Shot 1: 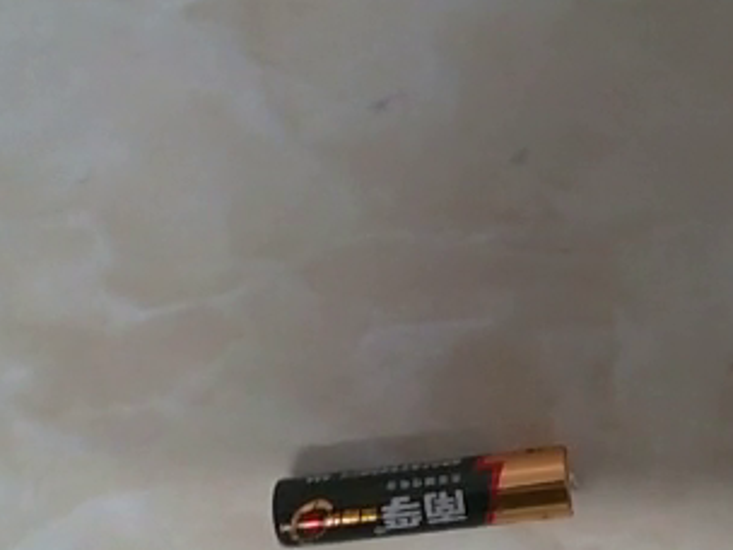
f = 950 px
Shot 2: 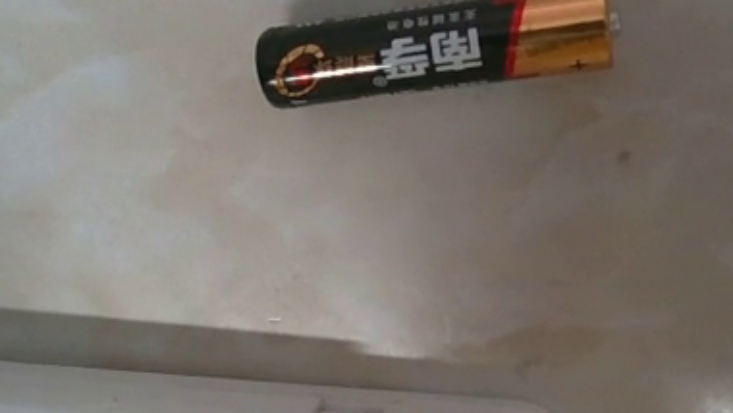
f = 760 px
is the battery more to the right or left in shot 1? right
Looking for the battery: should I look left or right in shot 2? right
